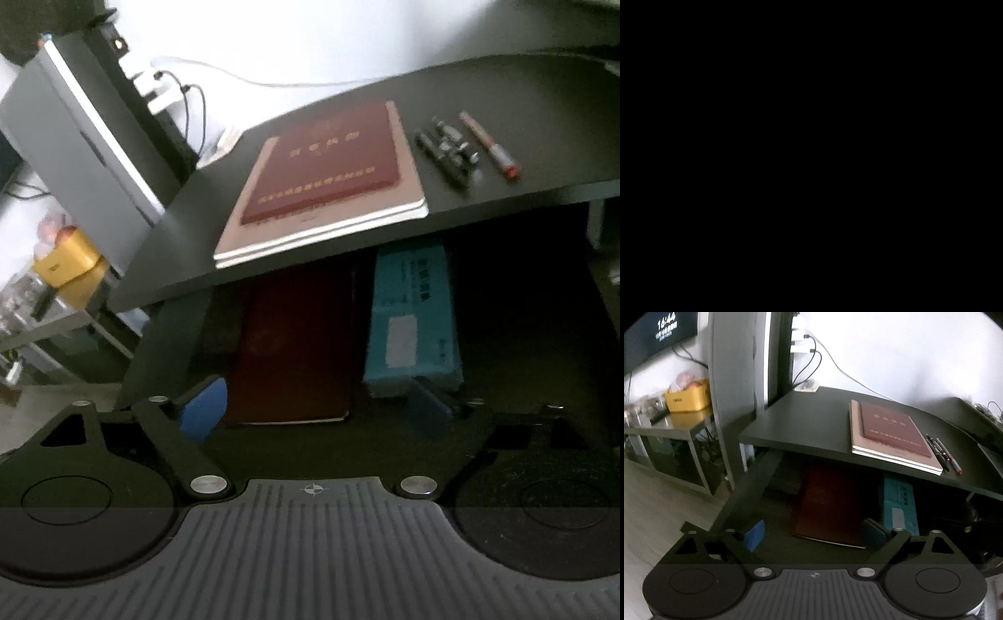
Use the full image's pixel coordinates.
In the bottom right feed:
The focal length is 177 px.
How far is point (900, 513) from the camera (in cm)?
34.9
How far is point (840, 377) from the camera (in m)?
0.61
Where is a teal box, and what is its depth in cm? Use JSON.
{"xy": [900, 504], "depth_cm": 36.7}
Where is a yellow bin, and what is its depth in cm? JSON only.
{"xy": [687, 398], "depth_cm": 57.1}
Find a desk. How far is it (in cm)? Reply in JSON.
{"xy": [813, 430], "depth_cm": 35.1}
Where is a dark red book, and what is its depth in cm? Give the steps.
Location: (830, 501)
Edge pixels: (799, 499), (862, 510)
Size in pixels = √((862 - 799)² + (510 - 499)²) = 64 px
Actual size ≈ 14.6 cm
Depth = focal length × actual size / size in pixels = 177 × 14.6 / 64 = 40.4 cm
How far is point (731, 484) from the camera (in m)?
0.84
